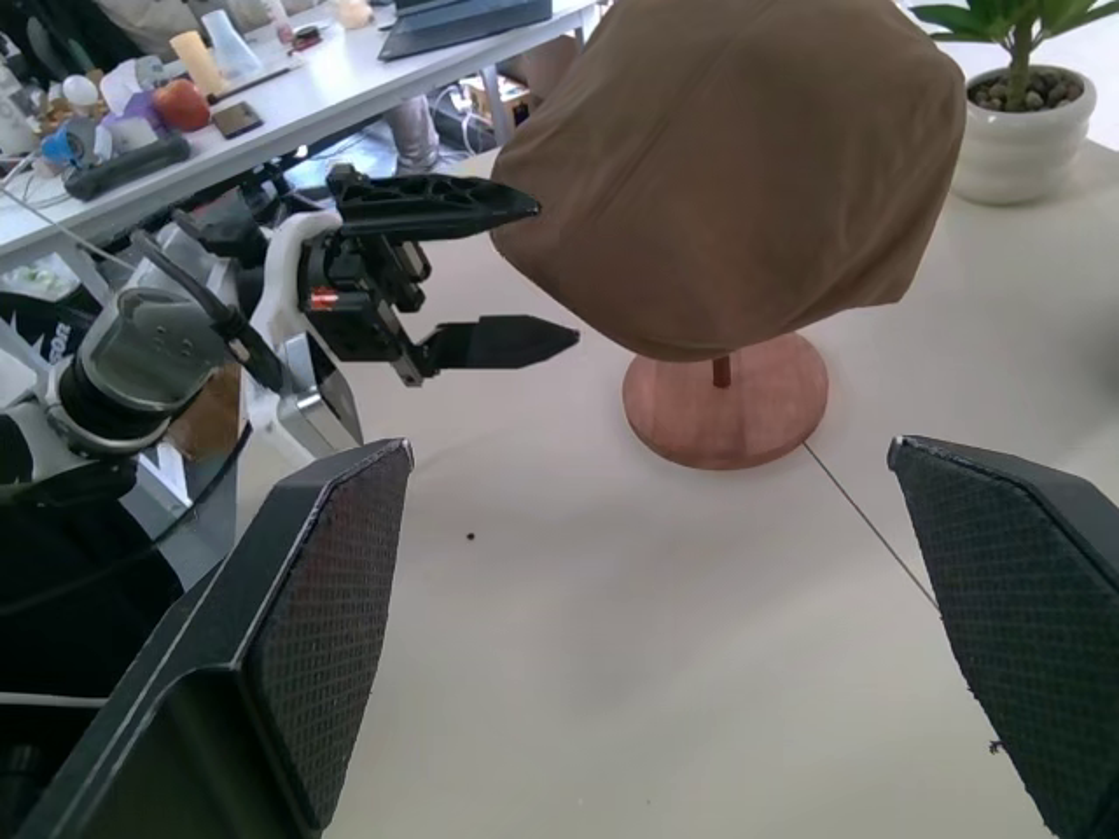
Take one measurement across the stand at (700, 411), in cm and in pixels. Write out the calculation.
True span ≈ 13.6 cm
Edges: (627, 422), (828, 392)
Apparent span = √((828 - 627)² + (422 - 392)²) = 203 px
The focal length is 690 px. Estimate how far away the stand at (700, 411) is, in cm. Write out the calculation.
Distance from the camera = focal length · true span / apparent span = 690 · 13.6 / 203 = 46.2 cm
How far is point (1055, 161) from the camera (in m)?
0.548
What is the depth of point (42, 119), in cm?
136.7
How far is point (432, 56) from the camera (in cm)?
127.8
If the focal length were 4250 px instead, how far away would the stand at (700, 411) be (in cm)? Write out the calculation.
Distance from the camera = focal length · true span / apparent span = 4250 · 13.6 / 203 = 284.7 cm
